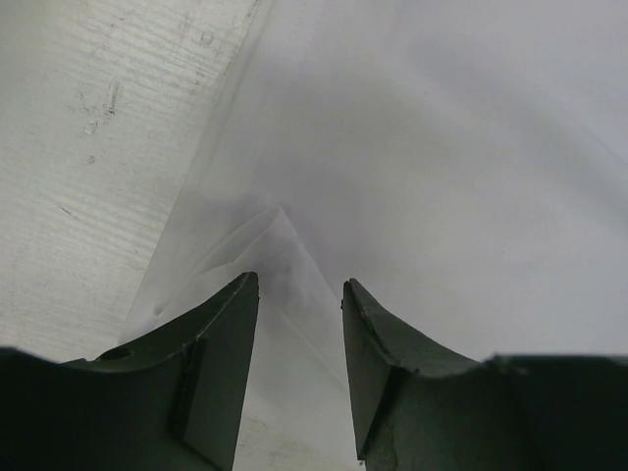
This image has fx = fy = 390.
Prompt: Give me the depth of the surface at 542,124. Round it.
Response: The camera sees the surface at 542,124 at a depth of 7 in.

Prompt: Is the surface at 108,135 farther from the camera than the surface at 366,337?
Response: yes

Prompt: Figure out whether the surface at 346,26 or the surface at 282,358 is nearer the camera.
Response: Looking at the surface at 282,358 and the surface at 346,26, what sits nearer the lens is the surface at 346,26.

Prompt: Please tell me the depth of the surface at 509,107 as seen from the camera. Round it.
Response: From the lens, the surface at 509,107 is about 7 in away.

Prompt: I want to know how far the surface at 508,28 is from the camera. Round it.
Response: From the lens, the surface at 508,28 is about 7 in away.

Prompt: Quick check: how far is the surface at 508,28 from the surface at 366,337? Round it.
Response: As the crow flies, the surface at 508,28 to the surface at 366,337 is 6 in.

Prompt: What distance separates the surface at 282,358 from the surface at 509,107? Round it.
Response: The surface at 282,358 and the surface at 509,107 sit about 7 in from each other.

